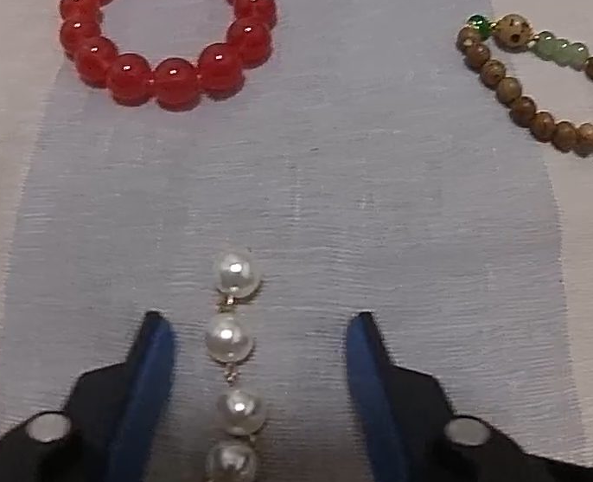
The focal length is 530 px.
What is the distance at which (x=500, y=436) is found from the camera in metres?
0.080

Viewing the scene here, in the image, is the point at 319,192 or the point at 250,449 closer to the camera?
the point at 250,449

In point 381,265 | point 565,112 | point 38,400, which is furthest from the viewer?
point 565,112

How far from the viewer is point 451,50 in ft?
0.534

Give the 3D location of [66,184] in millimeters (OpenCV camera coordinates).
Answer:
(-61, -14, 132)

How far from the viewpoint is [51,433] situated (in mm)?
76

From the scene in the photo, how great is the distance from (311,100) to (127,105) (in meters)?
0.053

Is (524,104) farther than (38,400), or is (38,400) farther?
(524,104)

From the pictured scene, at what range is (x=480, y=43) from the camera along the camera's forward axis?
158 mm

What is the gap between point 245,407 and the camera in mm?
114

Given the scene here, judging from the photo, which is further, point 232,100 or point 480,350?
point 232,100

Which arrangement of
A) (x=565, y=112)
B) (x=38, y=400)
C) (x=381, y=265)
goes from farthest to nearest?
(x=565, y=112), (x=381, y=265), (x=38, y=400)

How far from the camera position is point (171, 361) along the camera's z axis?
0.375ft

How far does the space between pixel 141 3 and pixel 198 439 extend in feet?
0.450

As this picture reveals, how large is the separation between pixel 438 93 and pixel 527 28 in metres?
0.046

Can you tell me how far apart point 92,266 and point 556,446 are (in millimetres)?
124

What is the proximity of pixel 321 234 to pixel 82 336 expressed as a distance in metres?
0.064

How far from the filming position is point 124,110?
0.471 ft

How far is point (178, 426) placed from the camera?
112 mm

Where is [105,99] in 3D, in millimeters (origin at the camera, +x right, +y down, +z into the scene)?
(-56, -41, 144)

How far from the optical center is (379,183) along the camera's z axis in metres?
0.141

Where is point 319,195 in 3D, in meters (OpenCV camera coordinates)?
(0.006, -0.012, 0.138)
